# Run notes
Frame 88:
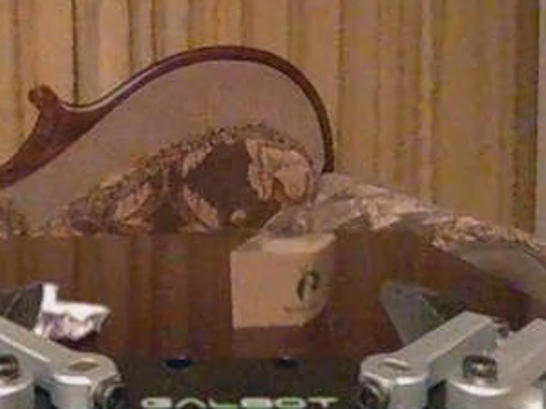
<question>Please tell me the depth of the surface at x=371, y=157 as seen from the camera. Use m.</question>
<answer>approx. 2.67 meters</answer>
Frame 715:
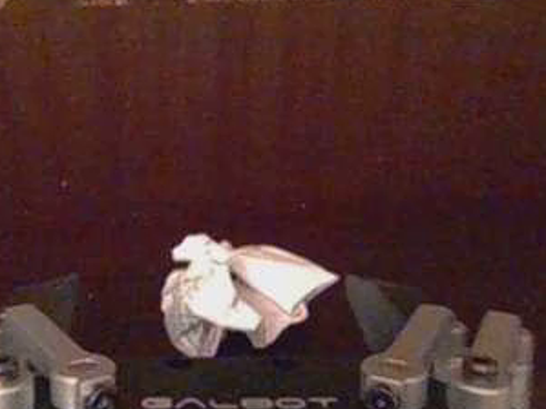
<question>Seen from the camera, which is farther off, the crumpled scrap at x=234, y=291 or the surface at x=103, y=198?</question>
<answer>the surface at x=103, y=198</answer>
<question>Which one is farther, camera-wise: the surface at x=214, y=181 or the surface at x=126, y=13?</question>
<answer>the surface at x=126, y=13</answer>
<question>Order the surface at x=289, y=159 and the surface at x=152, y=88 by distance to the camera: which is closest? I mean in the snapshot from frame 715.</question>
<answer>the surface at x=289, y=159</answer>
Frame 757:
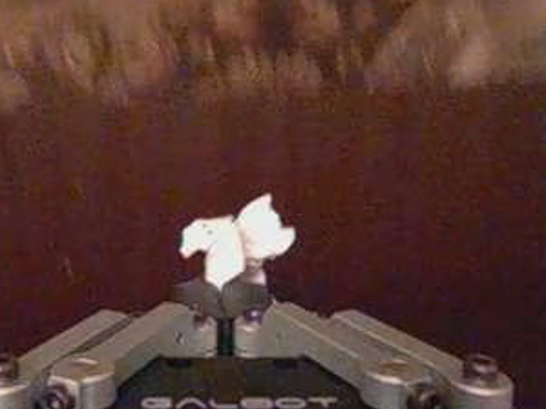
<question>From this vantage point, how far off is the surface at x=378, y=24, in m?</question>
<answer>approx. 1.38 meters</answer>
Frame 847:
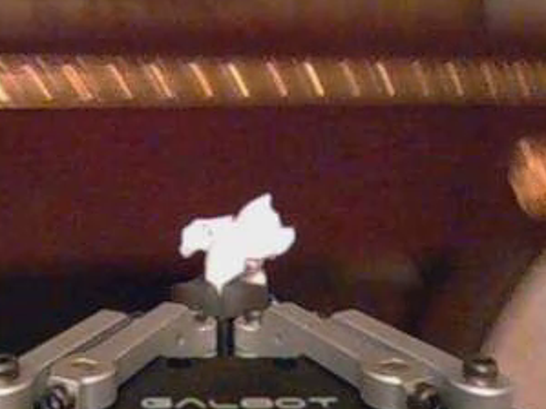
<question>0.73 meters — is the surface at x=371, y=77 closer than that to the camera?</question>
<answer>yes</answer>
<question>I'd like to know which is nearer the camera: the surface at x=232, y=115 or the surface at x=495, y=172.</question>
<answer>the surface at x=232, y=115</answer>
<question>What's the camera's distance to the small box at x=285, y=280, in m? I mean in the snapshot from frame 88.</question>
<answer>approx. 0.51 meters</answer>
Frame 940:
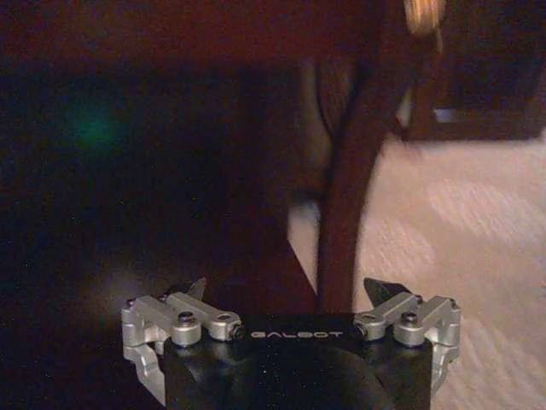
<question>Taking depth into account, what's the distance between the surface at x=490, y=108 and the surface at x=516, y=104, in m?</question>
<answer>approx. 0.11 meters</answer>
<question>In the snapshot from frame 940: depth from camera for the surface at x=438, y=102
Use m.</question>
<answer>approx. 1.51 meters</answer>
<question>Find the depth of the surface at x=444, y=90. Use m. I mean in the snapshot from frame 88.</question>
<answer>approx. 2.66 meters</answer>
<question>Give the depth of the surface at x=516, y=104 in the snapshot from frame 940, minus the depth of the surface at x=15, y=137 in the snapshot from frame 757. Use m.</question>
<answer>1.08 meters</answer>
